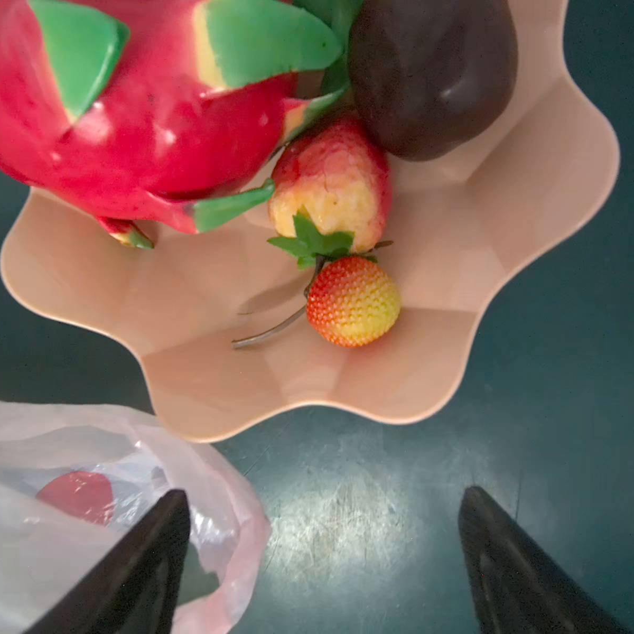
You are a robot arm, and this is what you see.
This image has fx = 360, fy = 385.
### Because of the plate located at [458, 286], which side of the frame is the risky lane, left or right?
(1) left
(2) right
2

### Moving the plate located at [458, 286] away from the photo's centre by pushing: which side is the pusher on, left or right?
(1) left
(2) right
1

